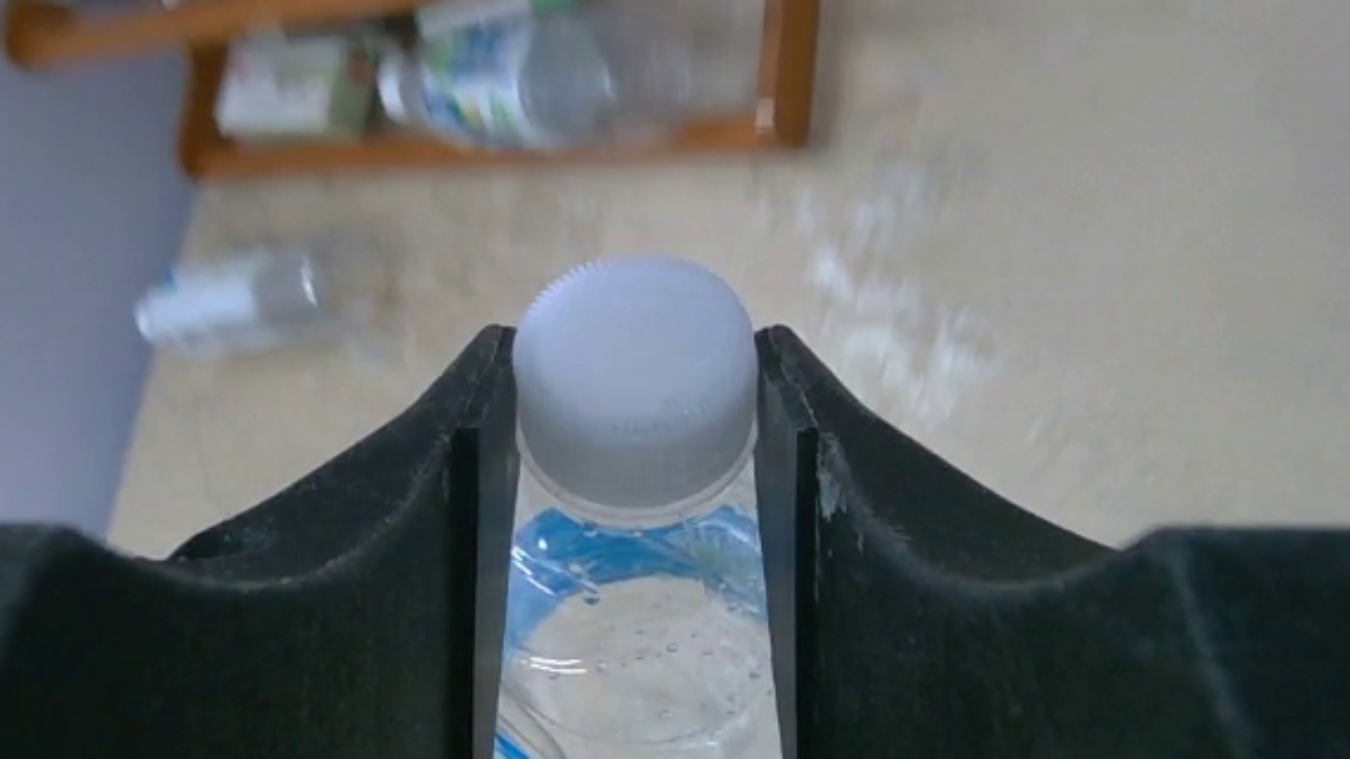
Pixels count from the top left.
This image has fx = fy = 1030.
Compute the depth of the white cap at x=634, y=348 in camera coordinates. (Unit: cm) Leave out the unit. 12.7
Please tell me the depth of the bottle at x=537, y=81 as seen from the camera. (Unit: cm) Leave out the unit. 50.9
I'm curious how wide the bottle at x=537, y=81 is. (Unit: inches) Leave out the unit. 2.7
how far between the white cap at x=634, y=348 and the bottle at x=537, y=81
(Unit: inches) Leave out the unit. 15.6
